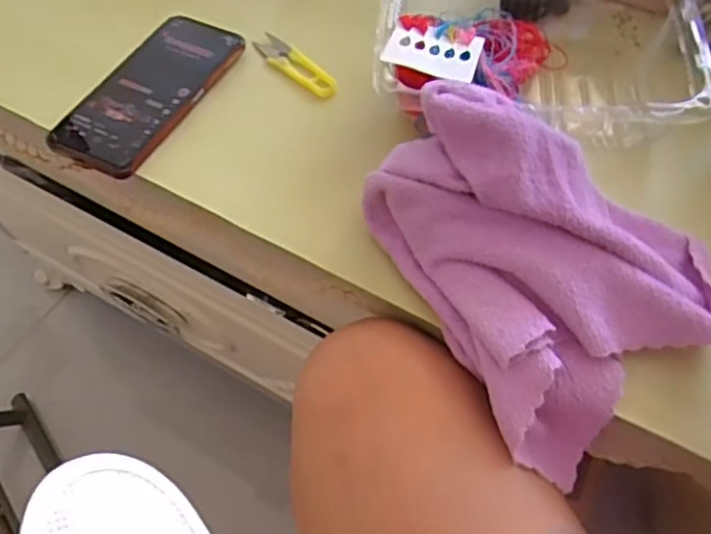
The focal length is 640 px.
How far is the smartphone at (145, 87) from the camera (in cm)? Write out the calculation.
Opposite edges: (81, 163), (217, 27)
Actual size parallel to the image plane ≈ 15.2 cm
Apparent size = sqrt((217 - 81)^2 + (163 - 27)^2) = 192 px
Distance = focal length * actual size / apparent size = 640 * 15.2 / 192 = 50.7 cm
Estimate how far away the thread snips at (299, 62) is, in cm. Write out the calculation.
Opposite edges: (253, 41), (333, 95)
Actual size parallel to the image plane ≈ 7.9 cm
Apparent size = sqrt((333 - 253)^2 + (95 - 41)^2) = 97 px
Distance = focal length * actual size / apparent size = 640 * 7.9 / 97 = 52.1 cm
